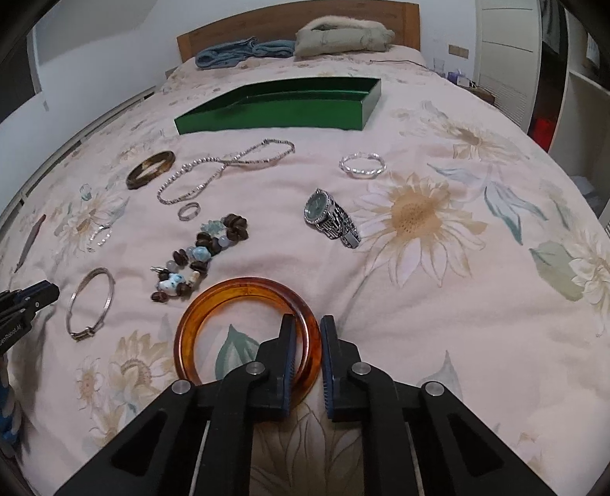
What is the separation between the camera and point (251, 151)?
232 millimetres

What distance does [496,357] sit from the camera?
0.259 ft

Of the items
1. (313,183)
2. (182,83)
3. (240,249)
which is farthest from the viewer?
(182,83)

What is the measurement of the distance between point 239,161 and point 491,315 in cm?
23.6

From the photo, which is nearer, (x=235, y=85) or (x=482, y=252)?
(x=482, y=252)

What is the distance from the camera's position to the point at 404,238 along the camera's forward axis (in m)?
0.133

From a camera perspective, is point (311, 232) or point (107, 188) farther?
point (107, 188)

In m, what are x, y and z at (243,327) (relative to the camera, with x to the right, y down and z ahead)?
(-0.031, 0.039, 0.112)

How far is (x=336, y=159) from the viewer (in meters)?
0.202

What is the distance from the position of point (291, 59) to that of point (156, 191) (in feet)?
4.320

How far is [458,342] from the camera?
0.089 m

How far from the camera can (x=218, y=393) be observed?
61 mm

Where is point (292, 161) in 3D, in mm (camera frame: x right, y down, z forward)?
(-11, -77, 207)

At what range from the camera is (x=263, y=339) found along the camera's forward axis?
0.107 metres

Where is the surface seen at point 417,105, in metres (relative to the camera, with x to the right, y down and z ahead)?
(0.174, -0.227, 0.301)

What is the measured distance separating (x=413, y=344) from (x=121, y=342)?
166 millimetres

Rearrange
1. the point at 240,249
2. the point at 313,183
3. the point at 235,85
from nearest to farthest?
the point at 240,249
the point at 313,183
the point at 235,85

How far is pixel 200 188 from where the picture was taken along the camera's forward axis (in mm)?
201

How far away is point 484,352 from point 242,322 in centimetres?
12.1

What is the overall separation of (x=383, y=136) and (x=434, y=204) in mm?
120

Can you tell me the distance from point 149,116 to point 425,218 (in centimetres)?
90.4

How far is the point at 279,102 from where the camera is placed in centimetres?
24.8
